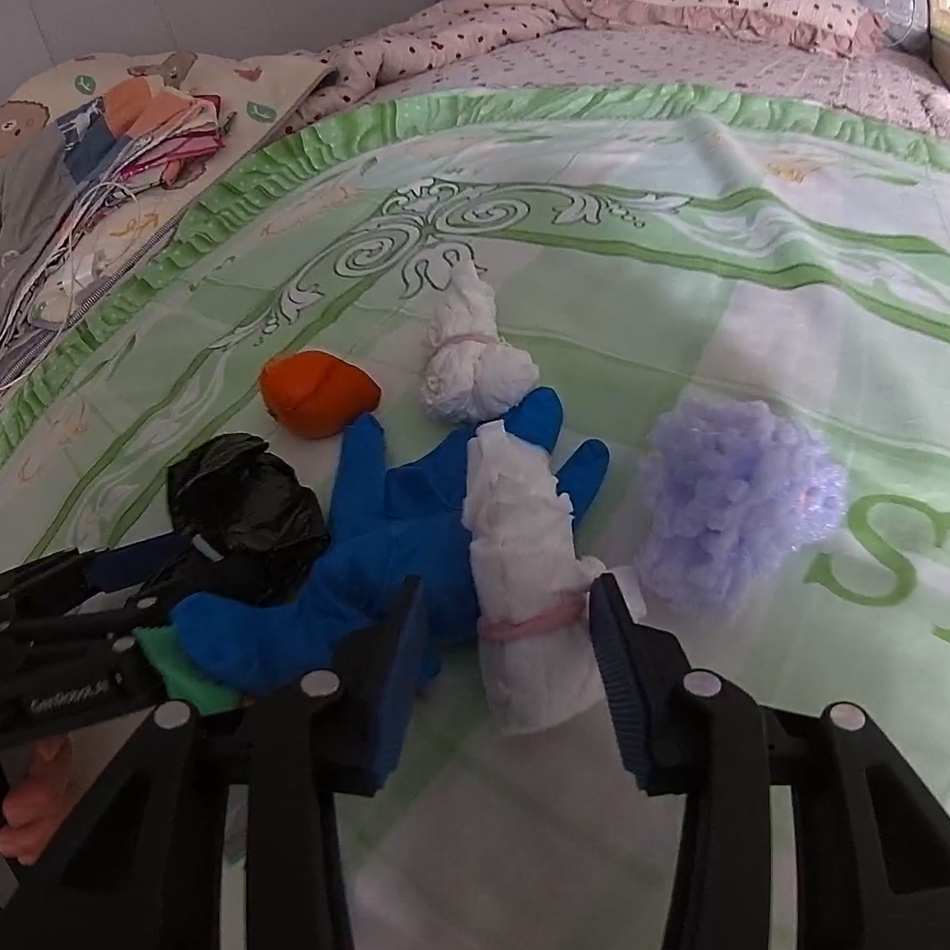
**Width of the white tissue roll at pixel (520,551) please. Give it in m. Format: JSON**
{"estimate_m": 0.028}

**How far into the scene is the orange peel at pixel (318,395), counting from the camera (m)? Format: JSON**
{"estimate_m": 0.217}

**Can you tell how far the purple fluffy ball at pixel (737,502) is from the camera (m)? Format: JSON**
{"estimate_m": 0.109}

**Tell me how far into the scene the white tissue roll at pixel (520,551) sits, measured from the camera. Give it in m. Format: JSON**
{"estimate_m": 0.118}

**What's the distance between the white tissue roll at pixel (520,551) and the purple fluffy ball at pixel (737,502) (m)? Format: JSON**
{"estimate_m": 0.053}

